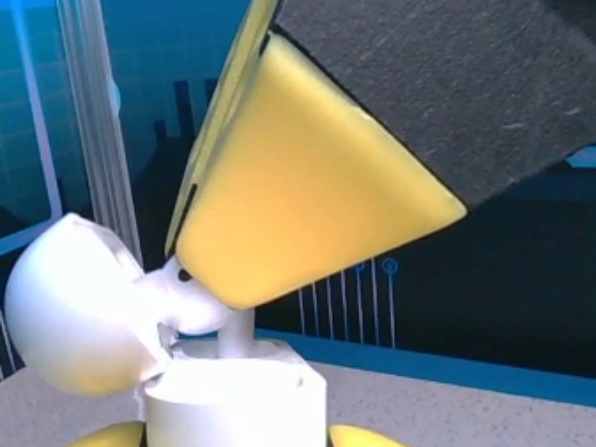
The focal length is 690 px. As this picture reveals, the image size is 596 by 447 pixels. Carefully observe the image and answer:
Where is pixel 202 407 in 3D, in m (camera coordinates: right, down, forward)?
(-0.010, 0.019, 0.070)

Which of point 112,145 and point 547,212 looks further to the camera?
point 112,145

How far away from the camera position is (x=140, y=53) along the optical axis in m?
0.80

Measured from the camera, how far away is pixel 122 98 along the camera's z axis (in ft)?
2.75

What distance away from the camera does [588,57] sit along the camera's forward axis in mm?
98

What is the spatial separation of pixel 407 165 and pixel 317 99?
0.047ft

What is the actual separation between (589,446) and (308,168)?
1.841 feet

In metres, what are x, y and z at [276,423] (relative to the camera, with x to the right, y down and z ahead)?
(-0.002, 0.020, 0.071)

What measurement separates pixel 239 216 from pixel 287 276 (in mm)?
11

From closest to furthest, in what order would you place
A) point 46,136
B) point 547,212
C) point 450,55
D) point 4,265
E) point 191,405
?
point 191,405 < point 450,55 < point 547,212 < point 4,265 < point 46,136

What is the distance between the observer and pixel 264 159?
92 mm

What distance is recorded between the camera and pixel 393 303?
0.76m

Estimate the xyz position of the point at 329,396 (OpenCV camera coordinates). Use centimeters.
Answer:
(3.0, 16.7, 67.2)

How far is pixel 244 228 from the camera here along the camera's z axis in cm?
9.8

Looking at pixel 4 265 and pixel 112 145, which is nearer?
pixel 4 265

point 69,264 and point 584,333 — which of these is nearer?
point 69,264

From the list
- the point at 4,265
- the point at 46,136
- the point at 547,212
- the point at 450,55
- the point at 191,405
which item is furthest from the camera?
the point at 46,136

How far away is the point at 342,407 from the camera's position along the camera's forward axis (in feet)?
2.14

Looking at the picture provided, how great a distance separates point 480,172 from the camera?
93mm

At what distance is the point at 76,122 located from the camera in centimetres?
83.9

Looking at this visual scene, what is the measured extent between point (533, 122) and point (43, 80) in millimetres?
785

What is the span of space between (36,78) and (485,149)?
0.78 meters
